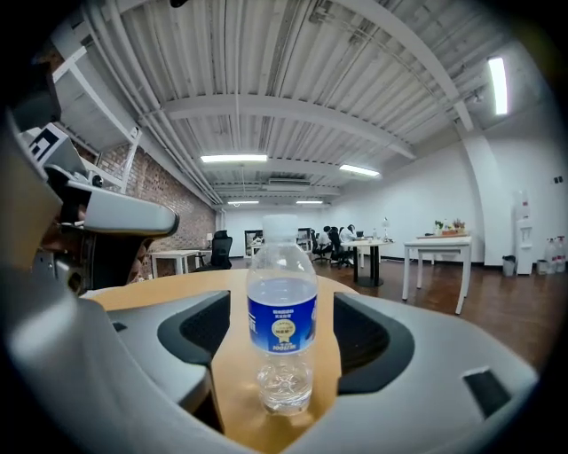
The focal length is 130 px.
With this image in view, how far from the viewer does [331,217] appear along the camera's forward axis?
471.4 centimetres

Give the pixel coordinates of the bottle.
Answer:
(281, 319)

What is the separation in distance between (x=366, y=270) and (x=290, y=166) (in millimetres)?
2828

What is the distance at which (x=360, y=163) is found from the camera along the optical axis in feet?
10.194

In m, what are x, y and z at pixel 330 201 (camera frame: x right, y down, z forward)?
(1.746, -0.891, 4.774)

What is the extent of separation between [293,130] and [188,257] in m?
3.471

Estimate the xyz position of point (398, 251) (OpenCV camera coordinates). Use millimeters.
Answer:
(2802, 630, 2624)

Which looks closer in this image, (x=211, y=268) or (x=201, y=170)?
(x=211, y=268)

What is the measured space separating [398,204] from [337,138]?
2.139 metres

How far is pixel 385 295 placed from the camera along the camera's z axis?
1.322m

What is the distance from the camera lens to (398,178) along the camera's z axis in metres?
2.561

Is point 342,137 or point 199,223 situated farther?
point 199,223

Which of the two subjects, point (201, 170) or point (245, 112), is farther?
point (201, 170)

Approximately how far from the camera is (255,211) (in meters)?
4.560

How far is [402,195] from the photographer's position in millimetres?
2528

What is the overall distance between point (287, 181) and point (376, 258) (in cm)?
289.3

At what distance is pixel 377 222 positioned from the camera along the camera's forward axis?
3227 mm

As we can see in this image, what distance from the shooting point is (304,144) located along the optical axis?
8.063ft
